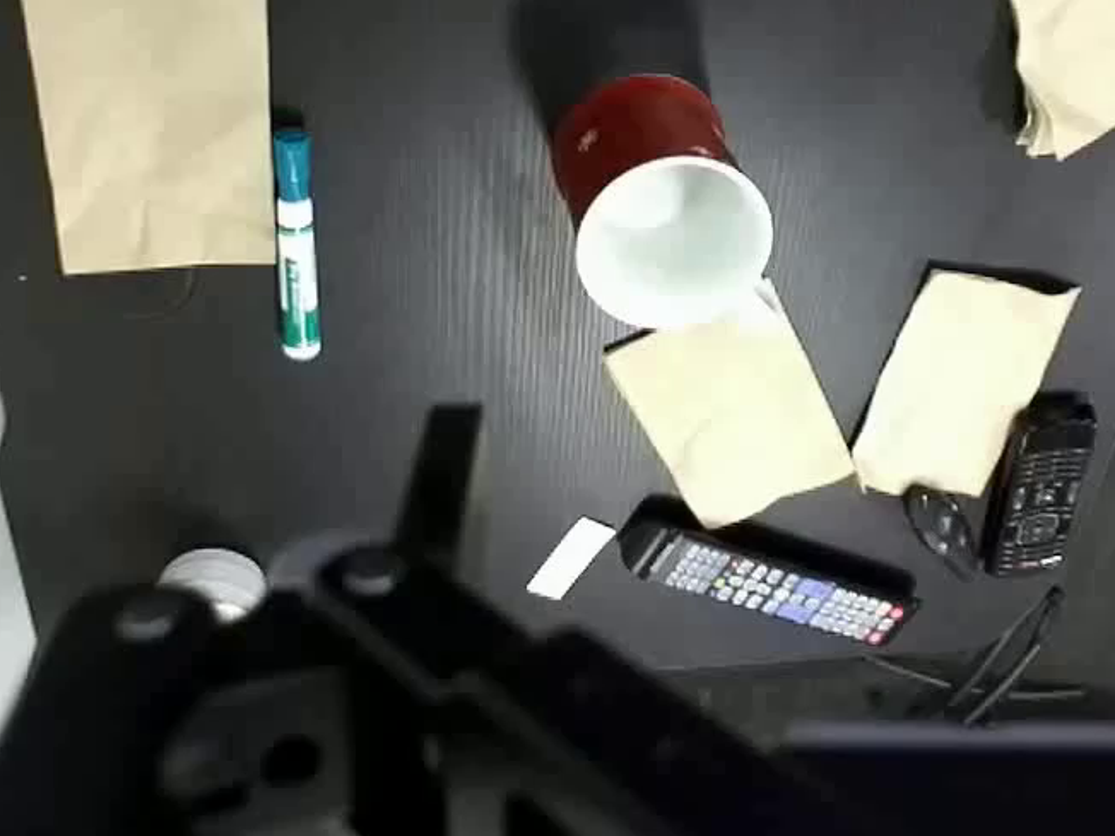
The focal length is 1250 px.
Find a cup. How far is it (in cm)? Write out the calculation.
Position in the image: (669, 209)
Opposite edges: (633, 73), (694, 324)
Size in pixels = sqrt((694 - 633)**2 + (324 - 73)**2) = 258 px
Real size ~ 12.9 cm
Distance = focal length * real size / size in pixels = 1250 * 12.9 / 258 = 62.5 cm
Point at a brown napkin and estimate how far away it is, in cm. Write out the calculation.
Position in the image: (144, 12)
Opposite edges: (40, 108), (267, 98)
Size in pixels = sqrt((267 - 40)**2 + (108 - 98)**2) = 227 px
Real size ~ 10.6 cm
Distance = focal length * real size / size in pixels = 1250 * 10.6 / 227 = 58.4 cm
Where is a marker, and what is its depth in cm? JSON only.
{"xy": [289, 144], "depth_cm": 60.7}
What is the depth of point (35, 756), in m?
0.091
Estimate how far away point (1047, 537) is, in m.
0.851
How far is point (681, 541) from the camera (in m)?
0.813
